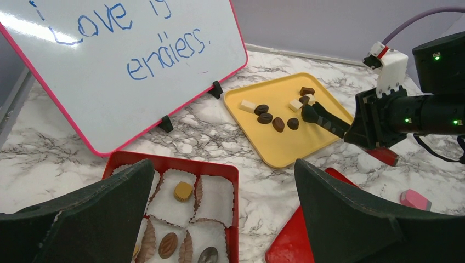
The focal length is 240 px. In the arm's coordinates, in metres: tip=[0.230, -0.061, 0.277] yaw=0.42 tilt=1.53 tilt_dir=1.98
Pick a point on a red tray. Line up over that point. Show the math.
Red tray: at (122, 158)
Where the gripper would land: (187, 251)
Offset right in the image ≈ -0.120 m
Offset up in the image ≈ 0.124 m
Image right, in the arm's axes = (cos(yaw), sin(yaw)) = (cos(0.42), sin(0.42)) = (0.913, 0.408)
Image up, in the arm's axes = (-sin(yaw), cos(yaw)) = (-0.408, 0.913)
Move = offset right × image right + offset up × image up = -0.120 × (0.913, 0.408) + 0.124 × (-0.408, 0.913) = (-0.160, 0.064) m
Goal = tip + move = (0.230, -0.061) + (-0.160, 0.064) = (0.070, 0.003) m
Length of the move = √((-0.160)² + 0.064²) = 0.172 m
Lined up already (within 0.02 m)? 0.172 ≥ 0.02, so no
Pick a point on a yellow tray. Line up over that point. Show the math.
Yellow tray: at (284, 146)
Where the gripper would land: (187, 251)
Offset right in the image ≈ 0.186 m
Offset up in the image ≈ 0.219 m
Image right, in the arm's axes = (cos(yaw), sin(yaw)) = (cos(0.42), sin(0.42)) = (0.913, 0.408)
Image up, in the arm's axes = (-sin(yaw), cos(yaw)) = (-0.408, 0.913)
Move = offset right × image right + offset up × image up = 0.186 × (0.913, 0.408) + 0.219 × (-0.408, 0.913) = (0.080, 0.276) m
Goal = tip + move = (0.230, -0.061) + (0.080, 0.276) = (0.310, 0.215) m
Length of the move = √(0.080² + 0.276²) = 0.287 m
Lined up already (within 0.02 m)? 0.287 ≥ 0.02, so no
